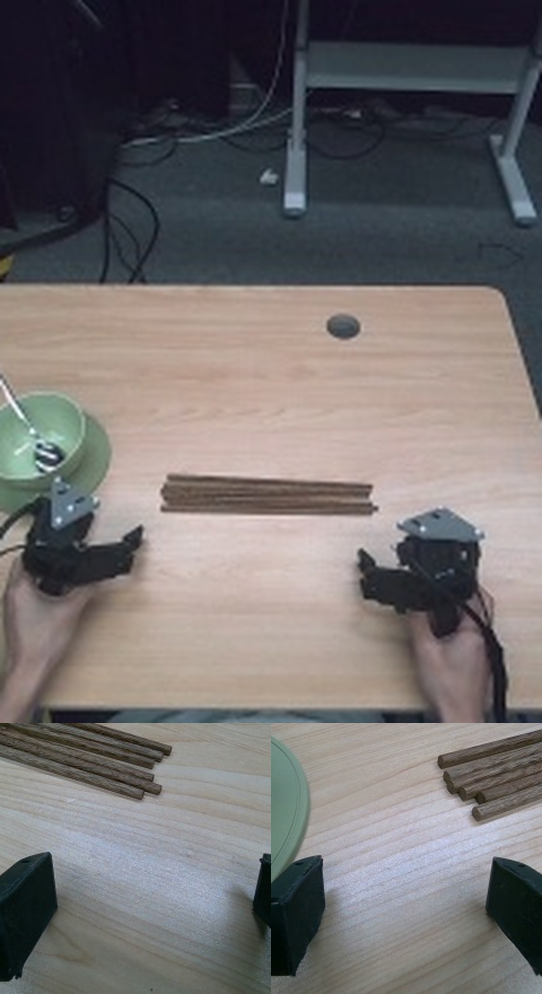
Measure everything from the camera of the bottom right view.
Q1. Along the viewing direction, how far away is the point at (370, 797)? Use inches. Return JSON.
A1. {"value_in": 5.3}

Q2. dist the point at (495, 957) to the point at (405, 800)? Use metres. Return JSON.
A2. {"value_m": 0.086}

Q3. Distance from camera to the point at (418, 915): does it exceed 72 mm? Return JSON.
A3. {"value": true}

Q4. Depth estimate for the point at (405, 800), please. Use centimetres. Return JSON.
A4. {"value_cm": 13.5}

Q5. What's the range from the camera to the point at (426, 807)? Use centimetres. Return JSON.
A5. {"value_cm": 13.4}

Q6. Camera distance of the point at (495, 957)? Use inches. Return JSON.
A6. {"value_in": 3.9}

